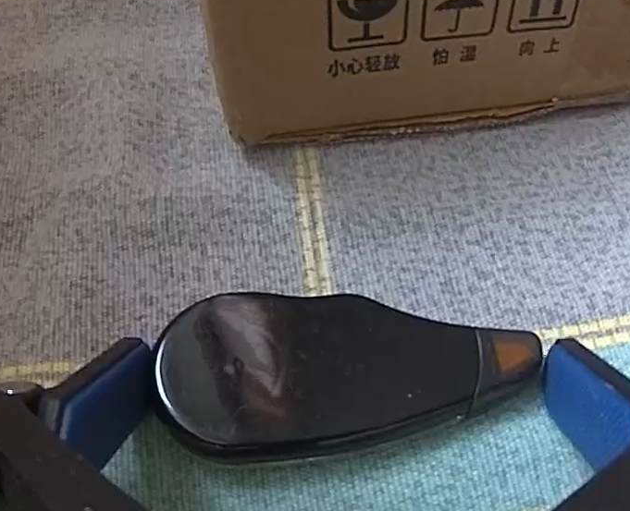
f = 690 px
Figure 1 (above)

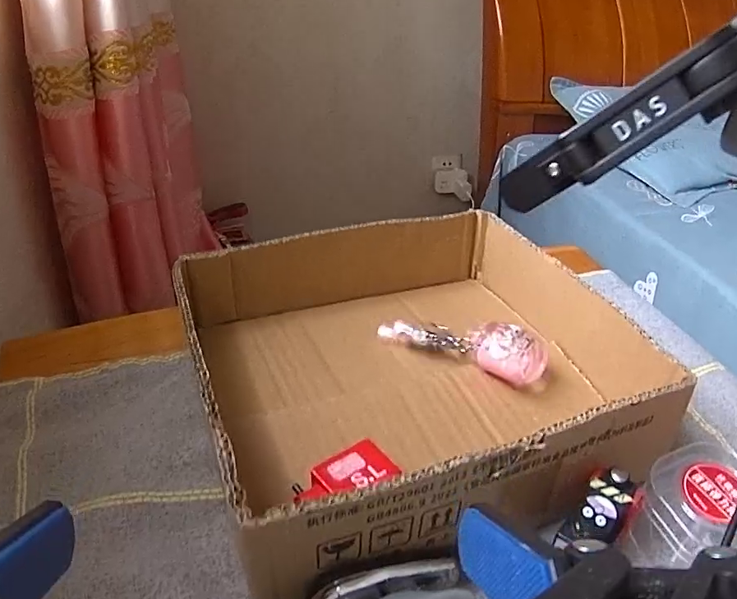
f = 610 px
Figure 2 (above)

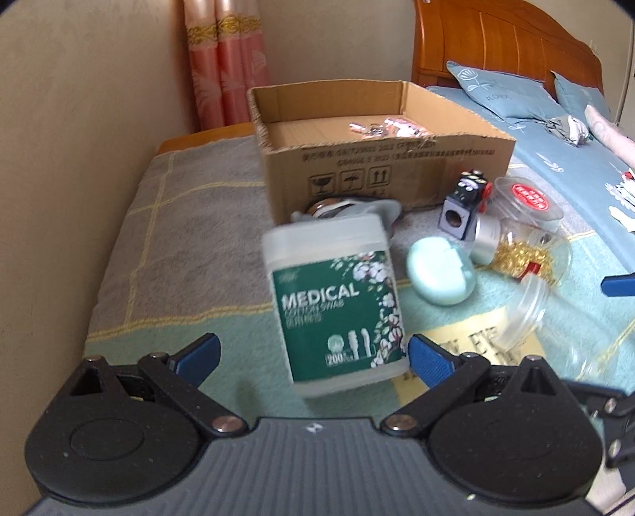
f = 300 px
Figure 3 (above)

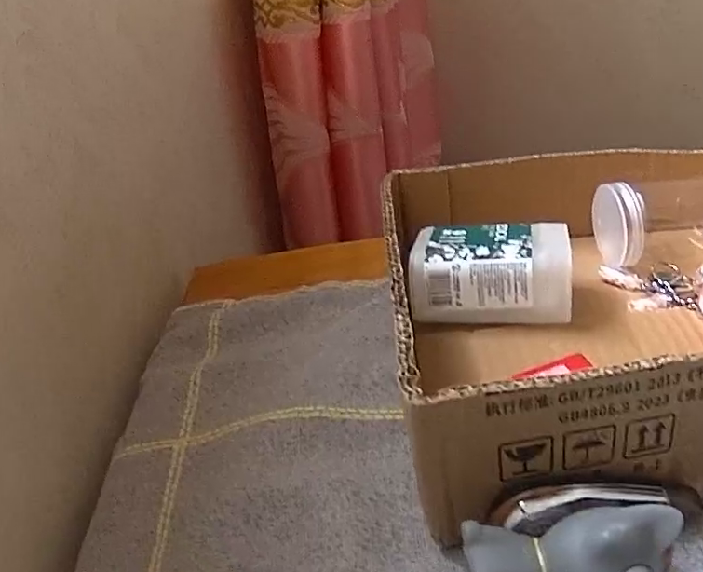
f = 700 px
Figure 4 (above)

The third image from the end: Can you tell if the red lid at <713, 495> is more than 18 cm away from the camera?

Yep.

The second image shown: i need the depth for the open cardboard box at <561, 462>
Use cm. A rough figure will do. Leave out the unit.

27

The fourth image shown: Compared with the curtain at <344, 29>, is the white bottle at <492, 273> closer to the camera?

Yep.

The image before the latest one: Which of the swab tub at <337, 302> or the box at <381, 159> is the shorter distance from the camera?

swab tub

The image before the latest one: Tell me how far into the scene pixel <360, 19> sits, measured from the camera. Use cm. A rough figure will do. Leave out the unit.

99

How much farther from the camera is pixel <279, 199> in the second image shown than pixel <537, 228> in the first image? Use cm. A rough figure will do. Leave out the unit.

129

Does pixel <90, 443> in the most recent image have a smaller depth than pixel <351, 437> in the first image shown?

Nope.

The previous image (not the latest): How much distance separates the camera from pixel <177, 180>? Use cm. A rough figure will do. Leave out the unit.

31

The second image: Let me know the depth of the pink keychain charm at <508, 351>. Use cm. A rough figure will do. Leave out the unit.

38

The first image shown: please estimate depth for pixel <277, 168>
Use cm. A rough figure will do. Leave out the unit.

19

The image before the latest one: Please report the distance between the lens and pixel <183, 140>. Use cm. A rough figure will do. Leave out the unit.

41

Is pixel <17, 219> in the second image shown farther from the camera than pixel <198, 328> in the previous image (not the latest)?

Yep.

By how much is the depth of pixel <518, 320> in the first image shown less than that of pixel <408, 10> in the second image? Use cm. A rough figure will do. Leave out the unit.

117

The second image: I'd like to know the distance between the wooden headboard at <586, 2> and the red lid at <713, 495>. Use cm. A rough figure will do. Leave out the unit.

135

